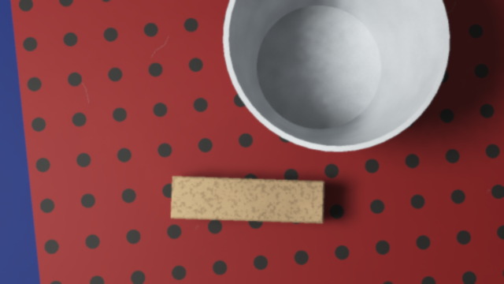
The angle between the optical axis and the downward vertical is 3°.
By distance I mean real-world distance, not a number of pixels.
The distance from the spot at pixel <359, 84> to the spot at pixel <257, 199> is 0.087 meters.
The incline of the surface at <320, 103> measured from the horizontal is 0°.
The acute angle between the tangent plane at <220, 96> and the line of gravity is 90°.
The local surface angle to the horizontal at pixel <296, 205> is 0°.
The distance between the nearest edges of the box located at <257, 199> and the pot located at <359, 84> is 0.022 meters.
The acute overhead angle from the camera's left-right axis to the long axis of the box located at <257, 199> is 2°.
